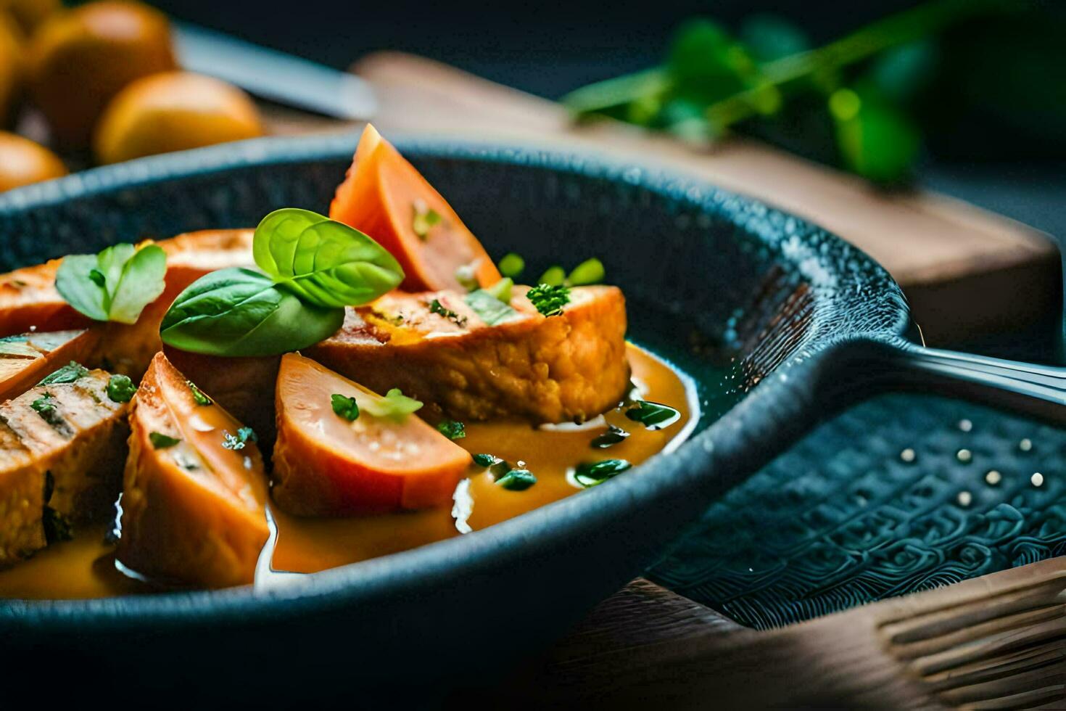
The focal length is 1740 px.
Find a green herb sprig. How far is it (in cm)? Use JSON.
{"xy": [281, 289], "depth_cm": 38.4}
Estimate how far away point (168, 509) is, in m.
0.350
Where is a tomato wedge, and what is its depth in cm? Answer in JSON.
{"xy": [190, 487], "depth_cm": 34.8}
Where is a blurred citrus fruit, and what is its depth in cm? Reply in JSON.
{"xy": [174, 116], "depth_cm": 60.3}
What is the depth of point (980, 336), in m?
0.547
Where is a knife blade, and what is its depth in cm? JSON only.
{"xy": [274, 74], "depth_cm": 72.8}
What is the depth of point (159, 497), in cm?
35.1
